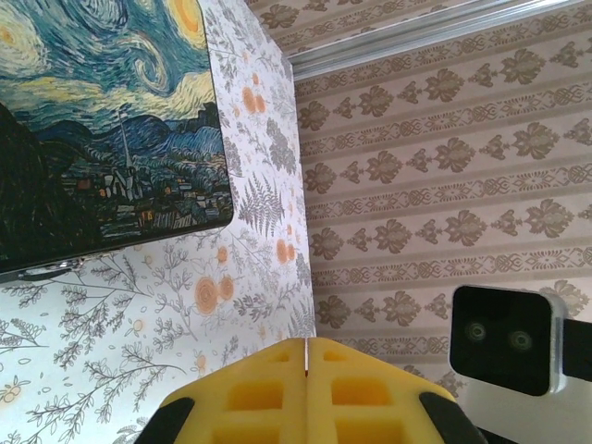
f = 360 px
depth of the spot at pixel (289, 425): 2.2 inches
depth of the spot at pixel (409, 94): 28.7 inches
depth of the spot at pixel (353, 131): 30.0 inches
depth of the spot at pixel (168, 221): 8.4 inches
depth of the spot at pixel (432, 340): 26.6 inches
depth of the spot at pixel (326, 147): 30.7 inches
